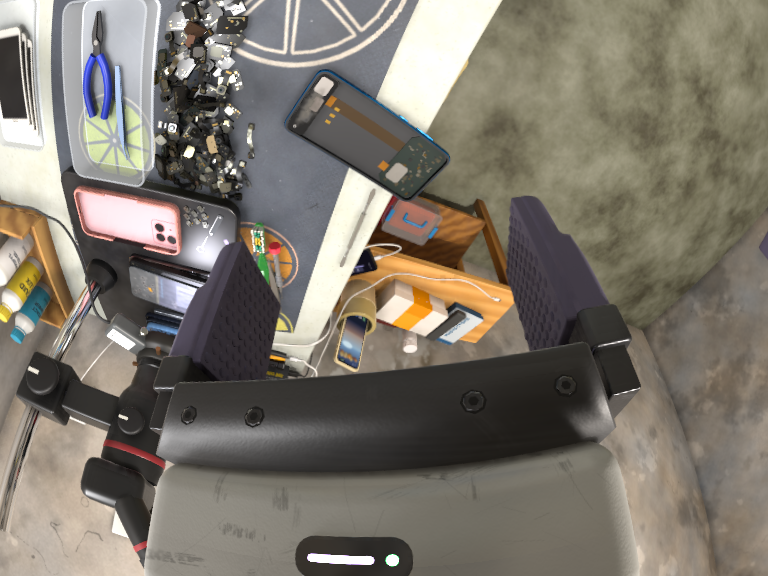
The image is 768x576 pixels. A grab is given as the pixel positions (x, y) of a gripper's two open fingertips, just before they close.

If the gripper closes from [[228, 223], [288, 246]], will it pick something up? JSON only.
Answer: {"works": false, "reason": "blocked"}

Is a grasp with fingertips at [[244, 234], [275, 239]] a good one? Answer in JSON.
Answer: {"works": false, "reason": "blocked"}

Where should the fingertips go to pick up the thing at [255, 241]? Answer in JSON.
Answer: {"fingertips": [[258, 214], [260, 255]]}

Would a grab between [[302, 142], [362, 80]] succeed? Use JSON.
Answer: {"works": true}

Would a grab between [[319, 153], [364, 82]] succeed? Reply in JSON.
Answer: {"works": true}

